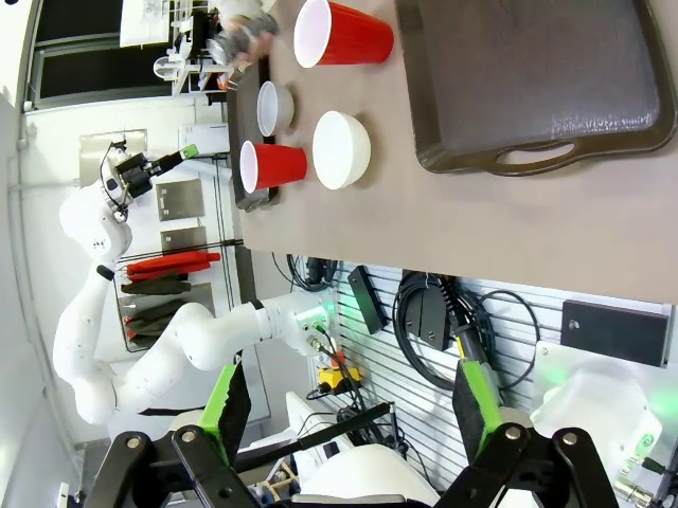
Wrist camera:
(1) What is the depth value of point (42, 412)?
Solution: 3.0 metres.
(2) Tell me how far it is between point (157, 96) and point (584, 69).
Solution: 4.8 metres.
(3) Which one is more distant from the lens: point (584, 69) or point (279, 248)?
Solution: Point (279, 248).
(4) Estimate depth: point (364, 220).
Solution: 0.6 metres.
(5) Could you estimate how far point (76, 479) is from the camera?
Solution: 3.3 metres.
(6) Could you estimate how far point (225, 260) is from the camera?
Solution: 4.3 metres.
